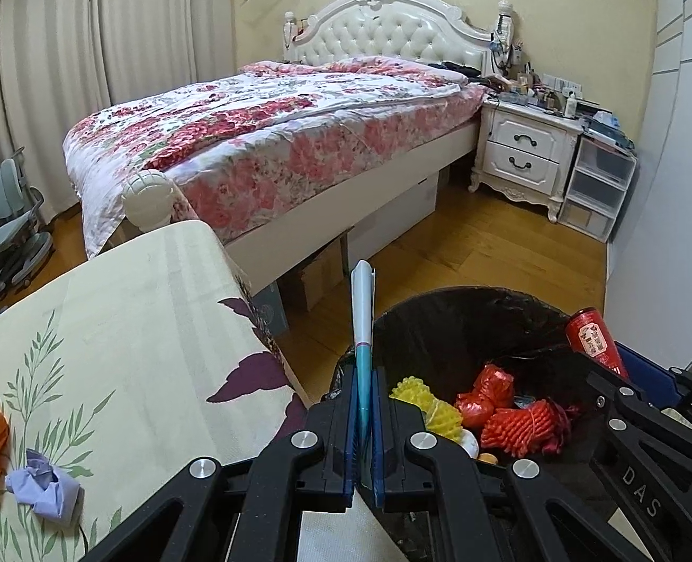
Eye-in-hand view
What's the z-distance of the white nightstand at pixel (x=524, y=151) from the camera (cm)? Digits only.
138.3
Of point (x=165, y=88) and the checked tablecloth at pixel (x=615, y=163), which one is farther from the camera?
checked tablecloth not visible
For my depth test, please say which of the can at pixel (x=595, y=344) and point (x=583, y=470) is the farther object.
point (x=583, y=470)
